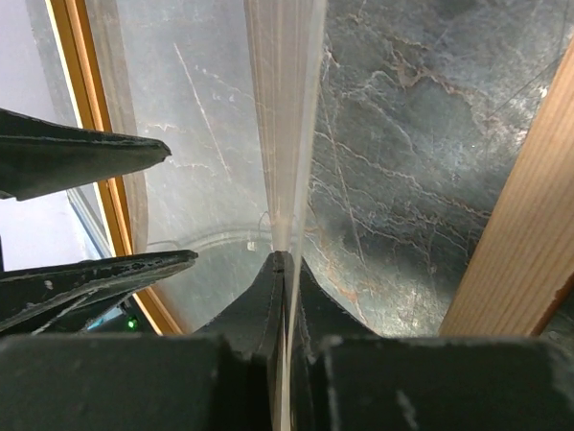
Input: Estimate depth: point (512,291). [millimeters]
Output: It's 94mm away.
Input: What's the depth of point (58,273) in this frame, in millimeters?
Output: Approximately 130mm.
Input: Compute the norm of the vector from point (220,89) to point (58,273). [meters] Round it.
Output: That's roughly 0.09m.
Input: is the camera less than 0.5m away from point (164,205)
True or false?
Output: True.
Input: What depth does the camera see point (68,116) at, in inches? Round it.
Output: Its depth is about 18in.
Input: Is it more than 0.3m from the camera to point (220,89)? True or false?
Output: False.
